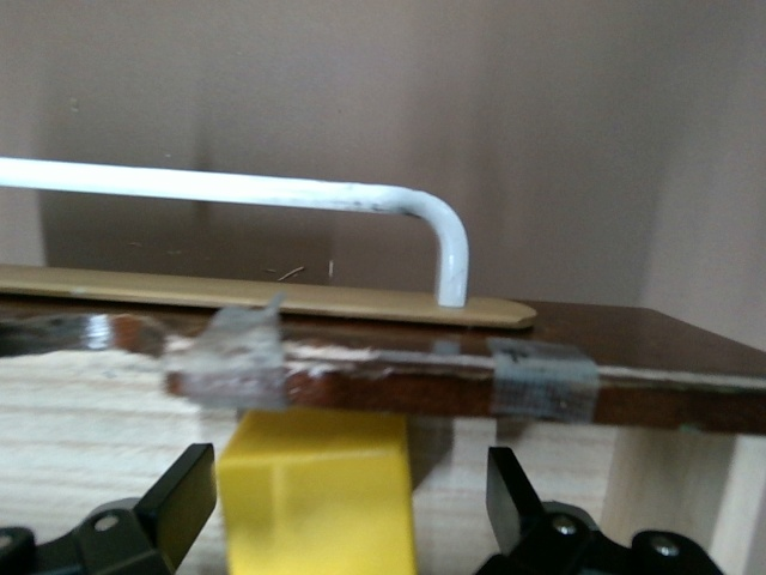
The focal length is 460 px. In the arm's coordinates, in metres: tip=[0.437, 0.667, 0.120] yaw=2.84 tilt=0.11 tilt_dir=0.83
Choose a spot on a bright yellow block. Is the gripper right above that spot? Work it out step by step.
Bright yellow block: at (315, 482)
Spot straight below the gripper: (355, 458)
Offset right in the picture ≈ -0.006 m
Offset up in the picture ≈ 0.019 m (as if seen from straight overhead; perspective puts the point's pixel below the landing spot)
Picture right, in the arm's axes = (cos(yaw), sin(yaw)) = (cos(2.84), sin(2.84)) = (-0.955, 0.297)
Picture up, in the arm's axes = (-sin(yaw), cos(yaw)) = (-0.297, -0.955)
Move = offset right × picture right + offset up × picture up = -0.006 × (-0.955, 0.297) + 0.019 × (-0.297, -0.955) = (0.000, -0.020) m
Target = tip + move = (0.437, 0.667) + (0.000, -0.020) = (0.437, 0.647) m
Length of the move = √(0.000² + (-0.020)²) = 0.02000 m
Lined up (within 0.02 m)? 0.02000 ≥ 0.02, so no
